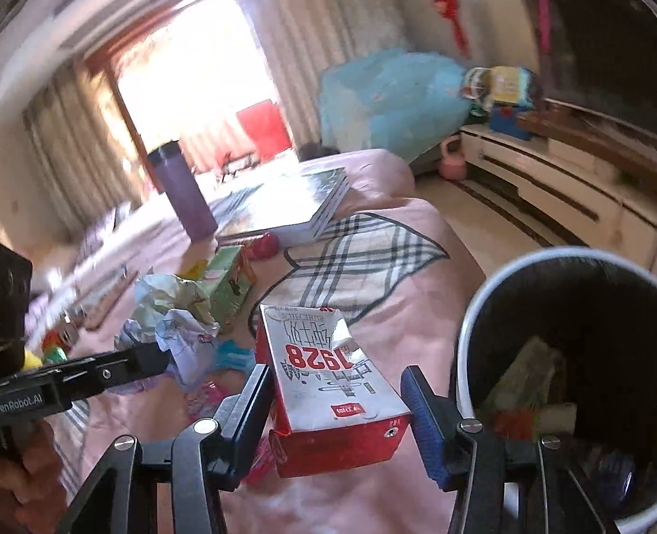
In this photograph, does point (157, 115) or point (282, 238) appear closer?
point (282, 238)

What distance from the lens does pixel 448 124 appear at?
1211mm

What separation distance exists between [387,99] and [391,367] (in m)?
1.481

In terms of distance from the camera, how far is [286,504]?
11.3cm

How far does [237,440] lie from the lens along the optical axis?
0.217 feet

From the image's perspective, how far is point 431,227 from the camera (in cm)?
27.0

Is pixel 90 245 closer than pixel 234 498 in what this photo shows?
No

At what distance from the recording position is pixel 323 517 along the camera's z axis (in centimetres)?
10.3

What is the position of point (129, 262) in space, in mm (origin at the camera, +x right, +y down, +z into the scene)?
(-452, -23, 545)

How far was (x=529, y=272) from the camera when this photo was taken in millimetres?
165

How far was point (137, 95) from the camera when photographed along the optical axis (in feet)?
6.969

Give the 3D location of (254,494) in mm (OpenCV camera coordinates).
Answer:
(-43, 126, 121)

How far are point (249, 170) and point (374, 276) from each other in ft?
10.009

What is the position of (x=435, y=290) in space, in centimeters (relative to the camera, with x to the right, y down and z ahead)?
(7.8, 1.6, 20.1)

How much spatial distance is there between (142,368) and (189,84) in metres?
3.123

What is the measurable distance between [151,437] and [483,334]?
0.258 m

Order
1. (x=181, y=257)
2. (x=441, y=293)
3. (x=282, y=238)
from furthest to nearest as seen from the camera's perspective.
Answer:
1. (x=181, y=257)
2. (x=282, y=238)
3. (x=441, y=293)

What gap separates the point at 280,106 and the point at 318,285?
6.655 ft

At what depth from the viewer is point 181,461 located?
5.2 cm

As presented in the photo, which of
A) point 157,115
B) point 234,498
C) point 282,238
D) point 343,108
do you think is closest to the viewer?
point 234,498

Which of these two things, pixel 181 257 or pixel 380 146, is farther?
pixel 380 146

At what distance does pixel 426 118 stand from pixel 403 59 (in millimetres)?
479

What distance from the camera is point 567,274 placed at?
0.524 ft
